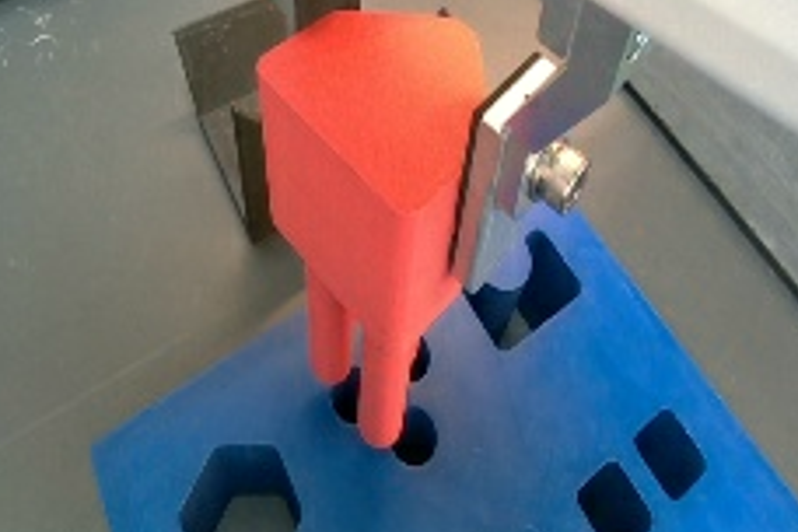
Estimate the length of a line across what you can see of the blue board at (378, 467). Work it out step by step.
Real size: about 26.2 cm
Edge pixels: (96, 467), (768, 467)
Size in the image = 768 - 96 = 672 px
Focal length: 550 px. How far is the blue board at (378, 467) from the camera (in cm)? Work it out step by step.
Distance = focal length * real size / size in the image = 550 * 26.2 / 672 = 21.4 cm
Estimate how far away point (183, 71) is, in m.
0.331
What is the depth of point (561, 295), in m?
0.264
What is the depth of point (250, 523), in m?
0.242
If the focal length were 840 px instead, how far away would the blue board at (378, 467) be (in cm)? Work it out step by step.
Distance = focal length * real size / size in the image = 840 * 26.2 / 672 = 32.8 cm
